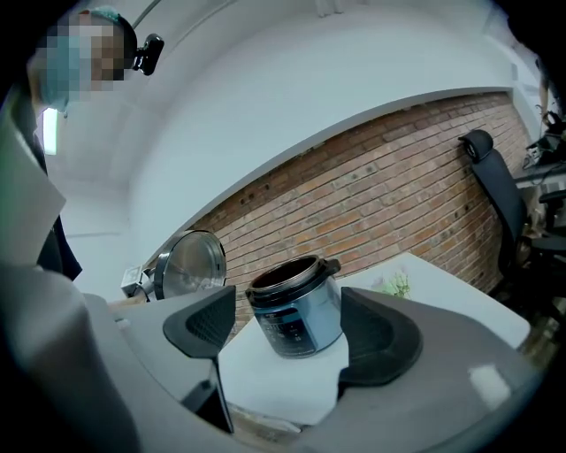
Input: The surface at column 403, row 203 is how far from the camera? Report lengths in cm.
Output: 51.7 centimeters
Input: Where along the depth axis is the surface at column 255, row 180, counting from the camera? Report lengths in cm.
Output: 78.9 centimeters
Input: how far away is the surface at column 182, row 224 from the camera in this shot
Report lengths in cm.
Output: 87.3 centimeters
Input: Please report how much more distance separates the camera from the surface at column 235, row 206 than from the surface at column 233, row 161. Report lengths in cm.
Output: 16.9 centimeters
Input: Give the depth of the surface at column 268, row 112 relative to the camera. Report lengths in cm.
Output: 59.3 centimeters
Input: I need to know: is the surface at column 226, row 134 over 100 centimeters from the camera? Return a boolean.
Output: false
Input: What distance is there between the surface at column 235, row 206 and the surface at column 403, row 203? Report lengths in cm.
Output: 95.8 centimeters
